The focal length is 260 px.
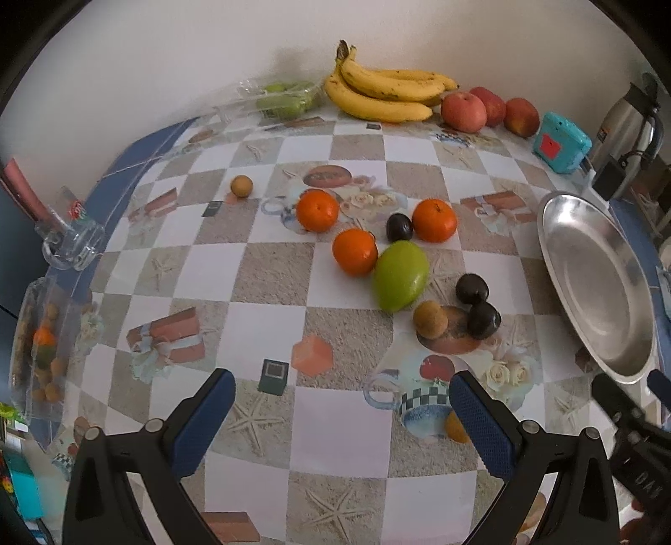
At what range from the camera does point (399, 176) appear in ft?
0.847

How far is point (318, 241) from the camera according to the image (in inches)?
8.86

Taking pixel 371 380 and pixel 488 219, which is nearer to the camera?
pixel 371 380

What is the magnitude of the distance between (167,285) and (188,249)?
0.145 feet

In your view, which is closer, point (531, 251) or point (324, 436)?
point (324, 436)

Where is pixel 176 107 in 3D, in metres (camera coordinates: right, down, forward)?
(-0.376, -0.433, 0.383)

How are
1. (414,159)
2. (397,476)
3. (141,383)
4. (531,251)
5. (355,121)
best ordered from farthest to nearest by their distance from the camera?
(355,121)
(414,159)
(531,251)
(141,383)
(397,476)

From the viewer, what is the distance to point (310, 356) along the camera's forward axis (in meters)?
0.180

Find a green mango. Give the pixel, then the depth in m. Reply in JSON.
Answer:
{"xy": [400, 276], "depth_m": 0.171}

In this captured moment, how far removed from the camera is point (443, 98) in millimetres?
291

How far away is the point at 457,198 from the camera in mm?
242

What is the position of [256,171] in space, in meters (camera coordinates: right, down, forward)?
(-0.103, -0.152, 0.278)

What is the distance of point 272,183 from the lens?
265mm

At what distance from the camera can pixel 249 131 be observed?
0.330 meters

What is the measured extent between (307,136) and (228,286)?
9.30 inches

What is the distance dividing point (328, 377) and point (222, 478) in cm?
11.6

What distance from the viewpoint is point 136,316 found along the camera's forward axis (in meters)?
0.201

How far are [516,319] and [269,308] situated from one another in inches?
8.15
